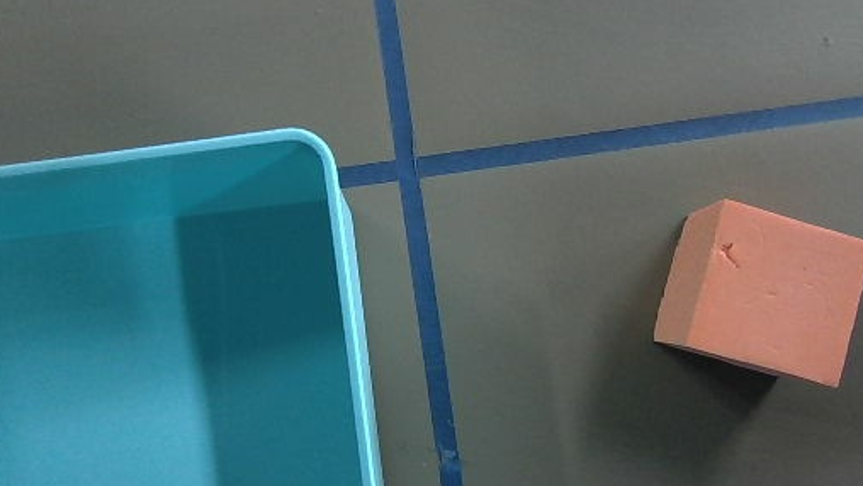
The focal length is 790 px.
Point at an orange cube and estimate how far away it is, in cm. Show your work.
Pixel: (761, 294)
Edges: (673, 265), (854, 316)
Size in pixels = √((854 − 673)² + (316 − 265)²) = 188 px
True size ≈ 7.8 cm
Distance = focal length × true size ÷ size in pixels = 790 × 7.8 ÷ 188 = 32.8 cm
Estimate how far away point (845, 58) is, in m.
0.38
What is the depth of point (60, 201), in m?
0.31
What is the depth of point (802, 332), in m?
0.31
